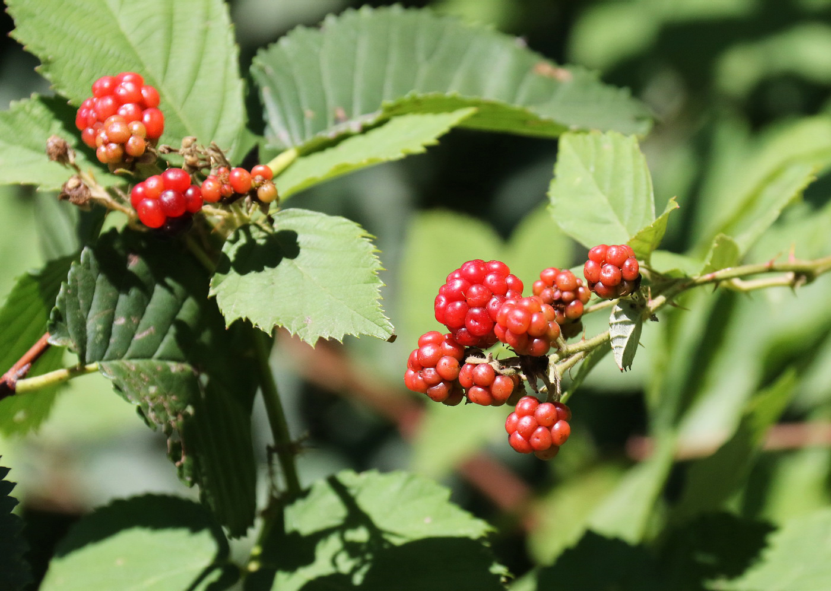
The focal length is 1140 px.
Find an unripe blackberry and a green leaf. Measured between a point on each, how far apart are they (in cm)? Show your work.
Unripe blackberry: pixel (120, 118), depth ≈ 18.6 cm
Green leaf: pixel (425, 80), depth ≈ 25.1 cm
Offset across the image ≈ 5.3 cm
Depth offset = 25.1 - 18.6 = 6.5 cm
Straight-line distance = sqrt(offset across the image^2 + depth offset^2) = sqrt(5.3^2 + 6.5^2) = 8.4 cm
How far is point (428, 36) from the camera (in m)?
0.259
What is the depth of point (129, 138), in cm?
18.5
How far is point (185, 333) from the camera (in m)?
0.206
